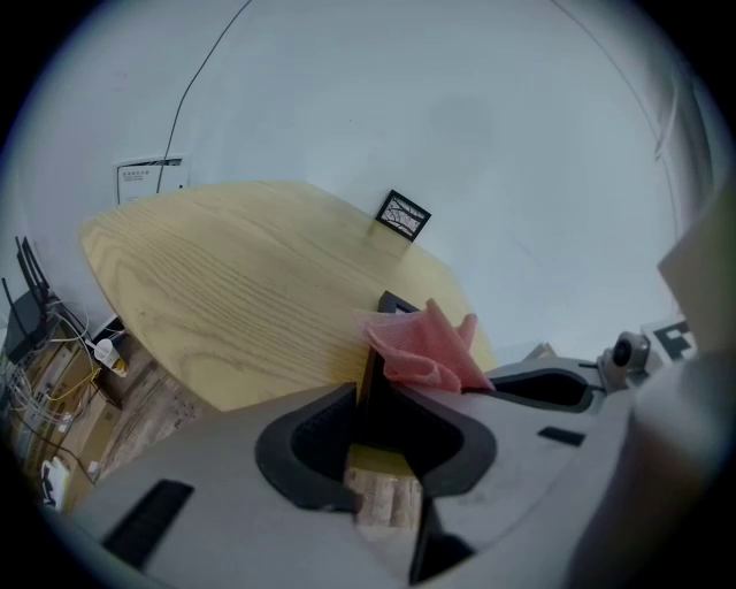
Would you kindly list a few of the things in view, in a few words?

Table, cloth, framed item, cables, gripper jaws

How far is point (512, 351) from me, looking through this camera in centimeters? Answer in JSON.

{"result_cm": 75.5}

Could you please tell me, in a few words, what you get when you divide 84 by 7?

It is twelve

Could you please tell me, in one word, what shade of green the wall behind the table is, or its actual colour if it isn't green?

White

Tell me the distance from the viewpoint to the dark strip seen at (370, 380). Give it in centimeters. Answer in JSON.

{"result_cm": 11.6}

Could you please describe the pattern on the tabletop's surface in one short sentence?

The tabletop has a wavy wood-grain pattern.

